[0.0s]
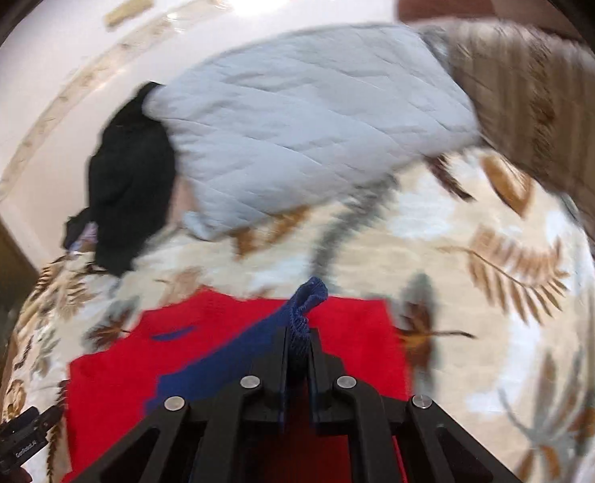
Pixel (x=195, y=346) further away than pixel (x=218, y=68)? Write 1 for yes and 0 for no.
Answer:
0
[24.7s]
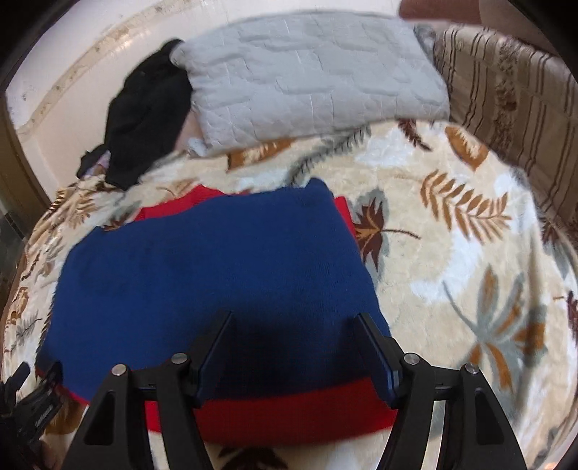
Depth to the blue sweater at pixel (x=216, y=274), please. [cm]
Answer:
17
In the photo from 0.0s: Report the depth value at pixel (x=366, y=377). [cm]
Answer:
16
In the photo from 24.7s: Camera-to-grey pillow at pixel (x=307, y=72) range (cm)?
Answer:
30
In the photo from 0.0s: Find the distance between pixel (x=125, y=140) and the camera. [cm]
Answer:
49
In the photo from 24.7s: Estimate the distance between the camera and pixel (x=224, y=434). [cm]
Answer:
11
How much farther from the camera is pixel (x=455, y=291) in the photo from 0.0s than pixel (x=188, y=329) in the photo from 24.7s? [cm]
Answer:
5
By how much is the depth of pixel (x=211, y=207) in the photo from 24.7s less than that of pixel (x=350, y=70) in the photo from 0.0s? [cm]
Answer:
11
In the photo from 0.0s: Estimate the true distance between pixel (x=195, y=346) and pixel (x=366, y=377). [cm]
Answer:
17
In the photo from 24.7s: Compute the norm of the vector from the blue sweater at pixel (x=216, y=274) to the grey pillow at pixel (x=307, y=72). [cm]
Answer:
38
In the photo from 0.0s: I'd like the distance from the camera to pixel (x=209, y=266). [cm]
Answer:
32
